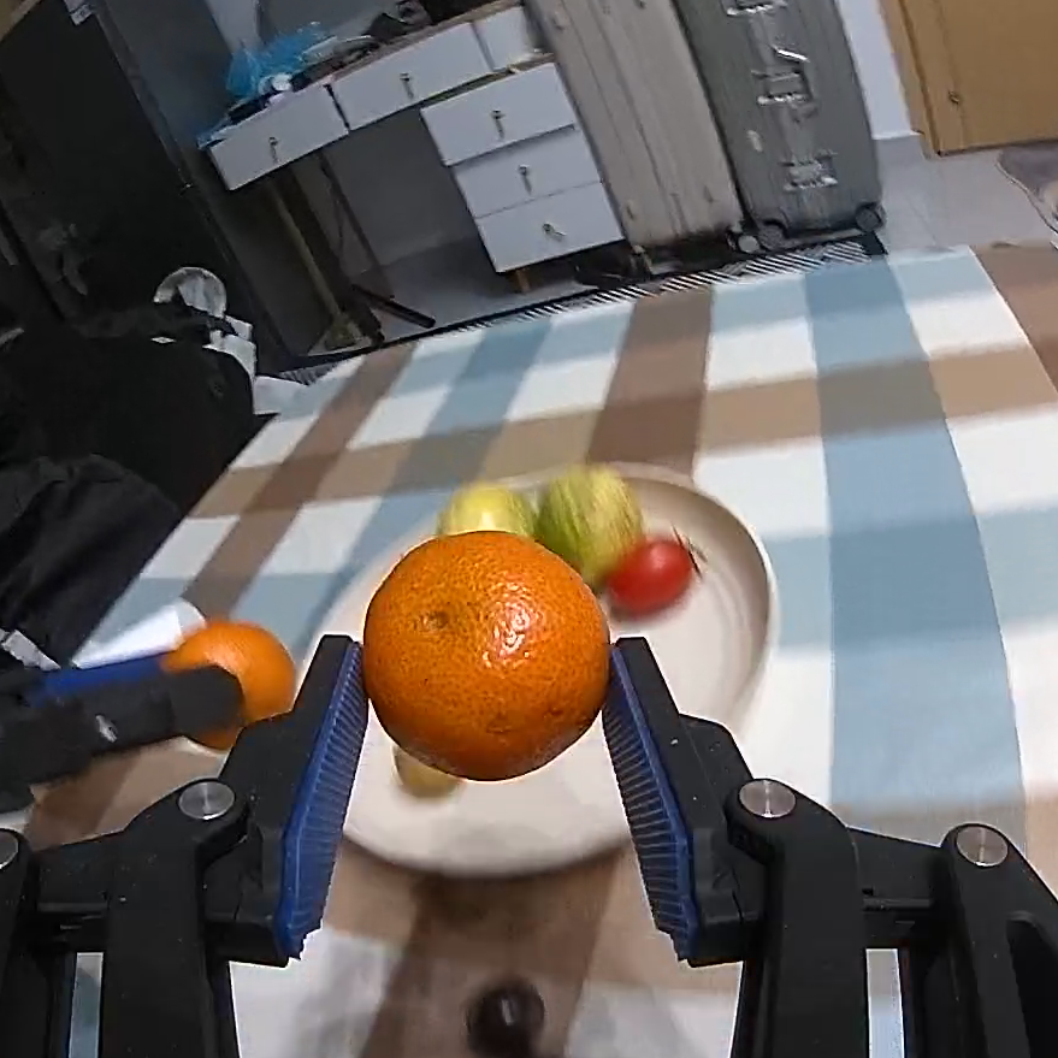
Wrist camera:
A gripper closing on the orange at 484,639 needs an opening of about 0.039 metres.
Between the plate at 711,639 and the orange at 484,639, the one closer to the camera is the orange.
